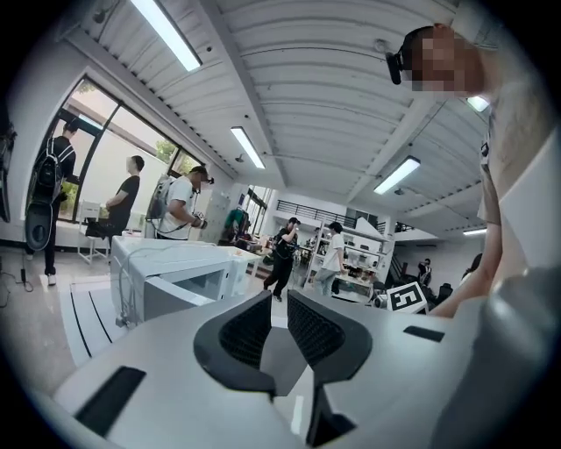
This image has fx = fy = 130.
I'm checking: the spot at (298,159) further than 1 meter from the camera?
[a] Yes
[b] No
a
Is the camera more than 1 meter away from the spot at (263,105)?
[a] No
[b] Yes
b
Tell me if the spot at (248,253) is nearer to the camera than 1 meter.
[a] No
[b] Yes
a
Which one is deeper in the image, the spot at (333,217) or the spot at (212,129)?
[a] the spot at (333,217)
[b] the spot at (212,129)
a
What distance separates the spot at (315,134) from the camera?
[a] 1.2 meters
[b] 0.7 meters
[c] 1.9 meters
[d] 0.5 meters
c
